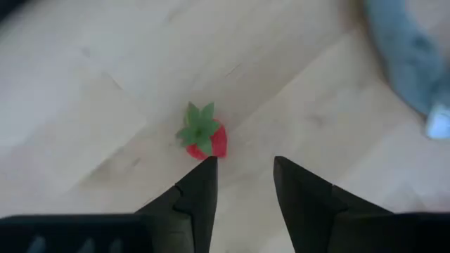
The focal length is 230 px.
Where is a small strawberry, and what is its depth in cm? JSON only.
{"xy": [202, 134], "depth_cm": 17.2}
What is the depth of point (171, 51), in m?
0.17
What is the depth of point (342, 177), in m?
0.20
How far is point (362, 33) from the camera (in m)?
0.19
